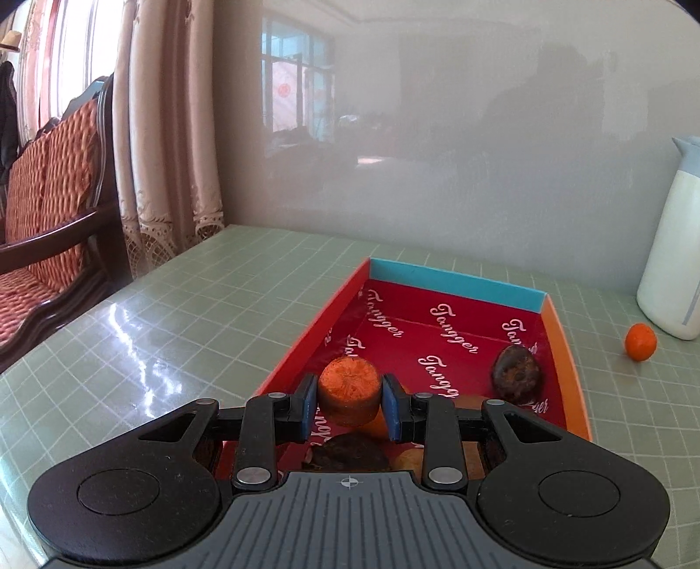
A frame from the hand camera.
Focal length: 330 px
the spot at pixel (501, 243) distance from viewpoint:
45 centimeters
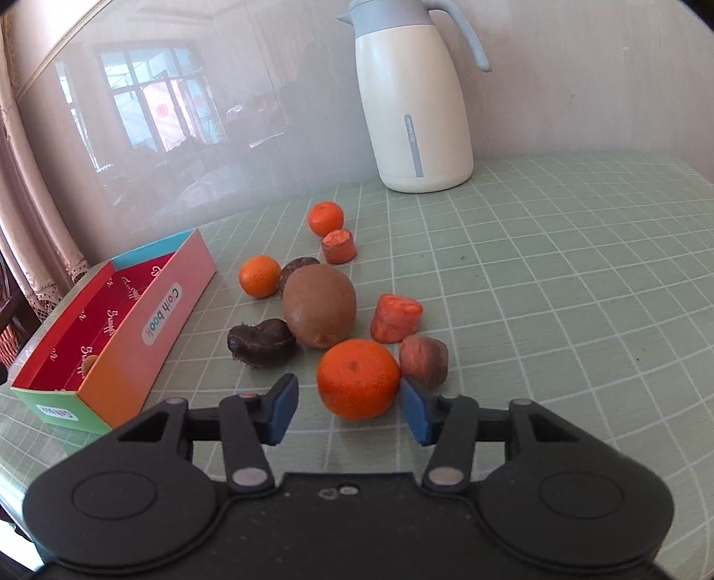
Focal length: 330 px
the spot at pixel (628, 341) distance from viewpoint:
15 centimeters
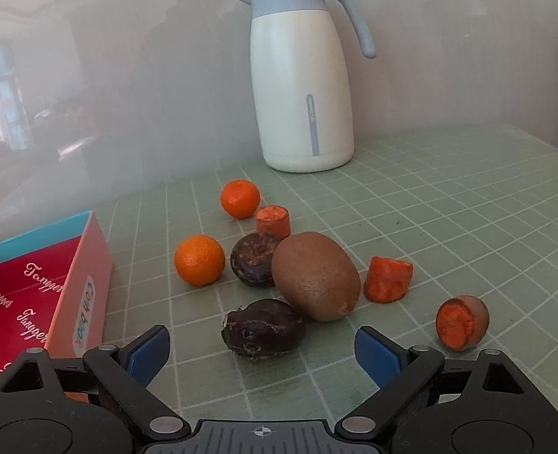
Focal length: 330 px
the spot at pixel (270, 404) distance from viewpoint:
15 centimeters
